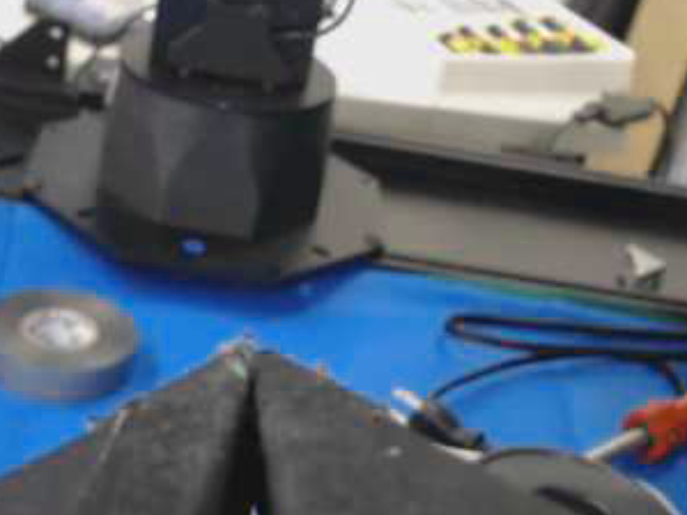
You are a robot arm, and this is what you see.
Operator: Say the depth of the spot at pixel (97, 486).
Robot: about 10.8 cm
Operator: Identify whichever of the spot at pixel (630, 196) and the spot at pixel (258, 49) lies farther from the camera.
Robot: the spot at pixel (630, 196)
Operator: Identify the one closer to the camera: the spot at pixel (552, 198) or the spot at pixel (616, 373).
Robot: the spot at pixel (616, 373)
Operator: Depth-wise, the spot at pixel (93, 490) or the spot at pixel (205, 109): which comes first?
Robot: the spot at pixel (93, 490)
